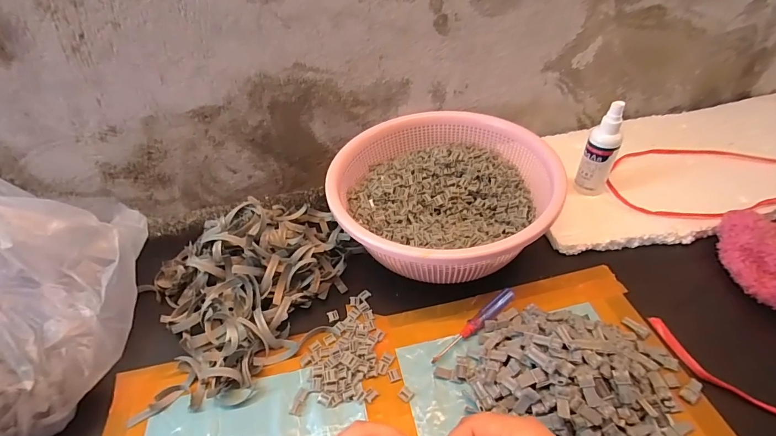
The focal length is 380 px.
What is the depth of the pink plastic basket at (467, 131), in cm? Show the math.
Opposite edges: (325, 194), (566, 194)
Actual span across the view ≈ 30.5 cm
Span in the image = 566 - 325 = 241 px
Distance from the camera = focal length * actual span / span in the image = 380 * 30.5 / 241 = 48.1 cm
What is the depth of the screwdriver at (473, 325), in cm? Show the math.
Opposite edges: (431, 363), (513, 290)
Actual span across the view ≈ 11.8 cm
Span in the image = sqrt((513 - 431)^2 + (363 - 290)^2) = 110 px
Distance from the camera = focal length * actual span / span in the image = 380 * 11.8 / 110 = 40.8 cm
